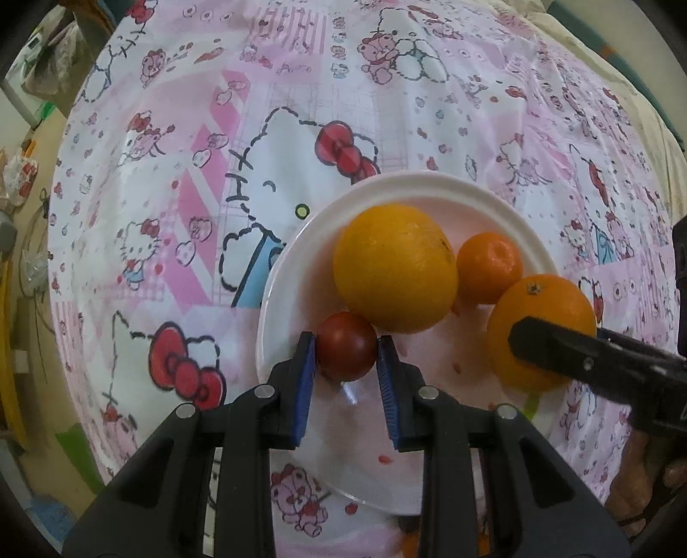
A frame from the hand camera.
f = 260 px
In camera coordinates, the pink cartoon-print cloth near (180, 180) has a depth of 121 millimeters.
In the comparison between the surface at (328, 290) and the surface at (348, 125), the closer to the camera is the surface at (328, 290).
Of the two, the surface at (500, 78) and the surface at (345, 82), the one nearest the camera is the surface at (345, 82).
Between the surface at (500, 78) and the surface at (348, 125), the distance is 228 millimeters.
The camera sees the surface at (207, 387) at a depth of 106 millimeters.
Looking through the camera, the surface at (294, 337) is about 120 millimeters away.
Measured point to point, the pink cartoon-print cloth near (180, 180) and the surface at (183, 177) are 3 millimeters apart.
